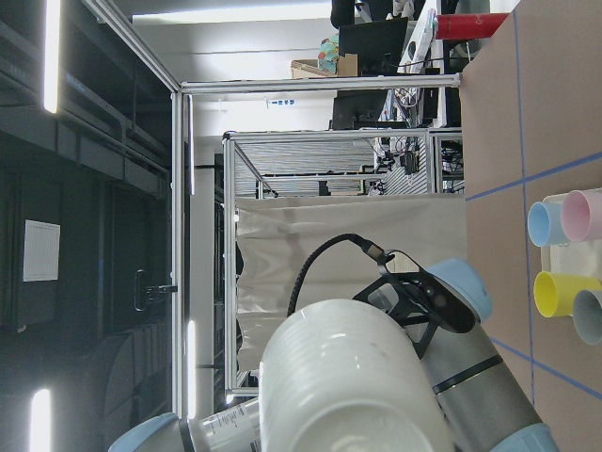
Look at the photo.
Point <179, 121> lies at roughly 139 cm from the camera.
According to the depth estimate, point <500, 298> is 112 cm from the camera.
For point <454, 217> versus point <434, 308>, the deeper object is point <454, 217>.
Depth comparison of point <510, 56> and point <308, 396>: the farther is point <510, 56>.
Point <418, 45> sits 229 cm from the camera.
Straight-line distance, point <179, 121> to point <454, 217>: 123 cm.
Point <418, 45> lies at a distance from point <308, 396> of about 242 cm.
